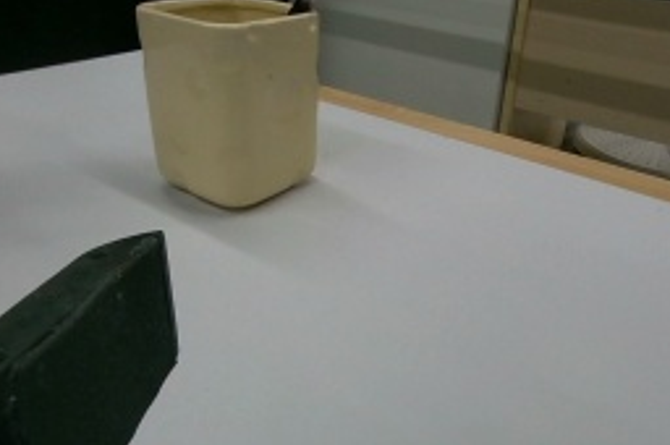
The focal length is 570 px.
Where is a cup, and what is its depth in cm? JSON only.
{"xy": [231, 51], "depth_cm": 28.8}
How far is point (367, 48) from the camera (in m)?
1.697
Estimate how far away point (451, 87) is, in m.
1.614
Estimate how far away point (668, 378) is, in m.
0.238
